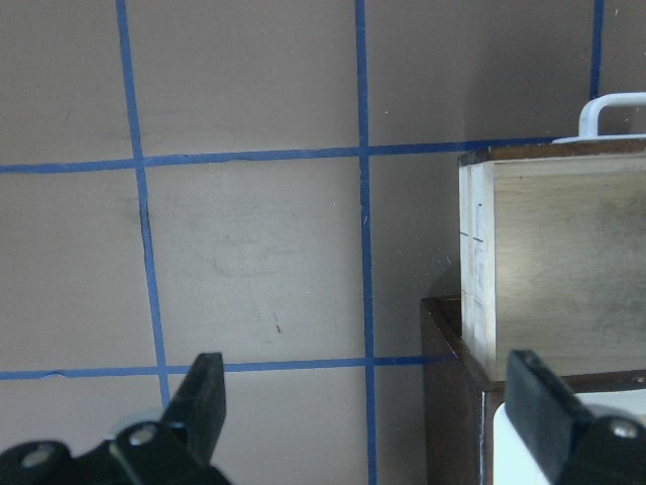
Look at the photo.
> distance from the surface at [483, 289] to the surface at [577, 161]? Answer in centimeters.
approximately 13.3 cm
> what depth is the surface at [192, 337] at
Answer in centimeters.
approximately 52.8 cm
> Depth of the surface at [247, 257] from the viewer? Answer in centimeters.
approximately 51.2 cm
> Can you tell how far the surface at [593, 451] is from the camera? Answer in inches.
approximately 3.5 in
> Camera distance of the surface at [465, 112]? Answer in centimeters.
approximately 48.5 cm
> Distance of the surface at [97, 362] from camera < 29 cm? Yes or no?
no
